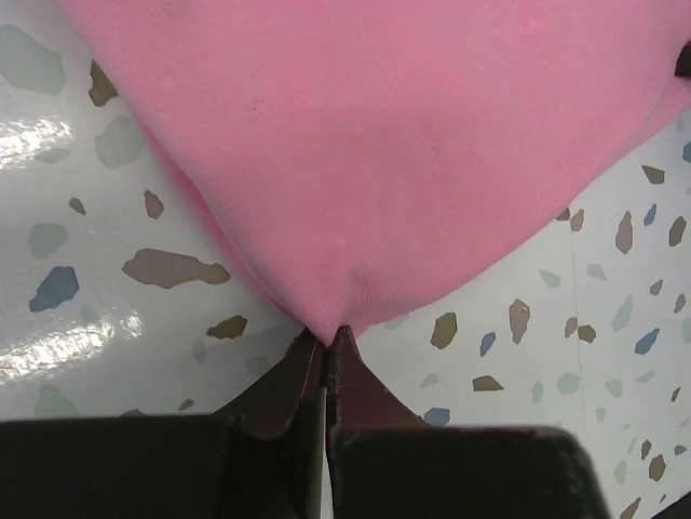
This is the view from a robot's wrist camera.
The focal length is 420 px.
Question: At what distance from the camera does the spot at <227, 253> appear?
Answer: 14 cm

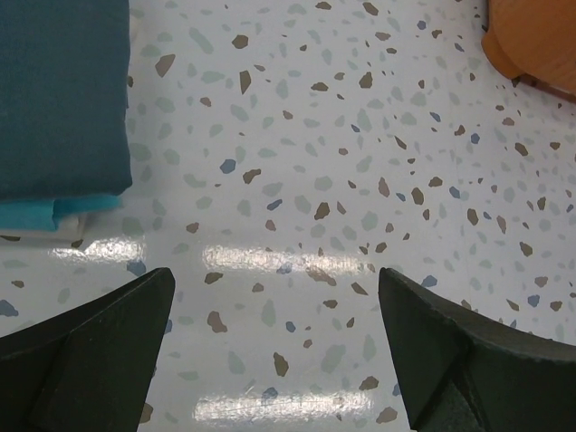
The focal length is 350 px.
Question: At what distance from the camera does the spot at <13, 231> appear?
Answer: 24 cm

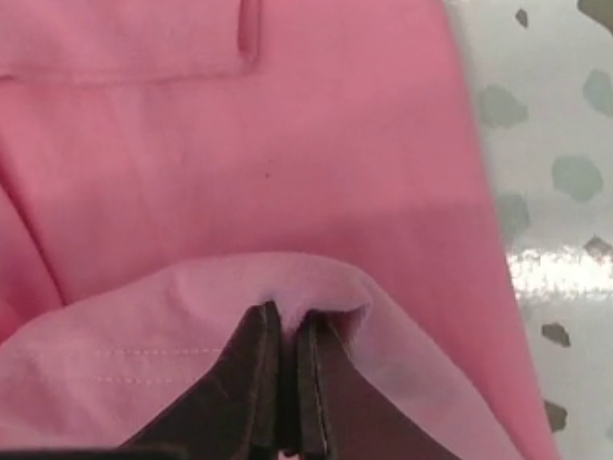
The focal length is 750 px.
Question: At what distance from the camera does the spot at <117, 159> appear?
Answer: 23 cm

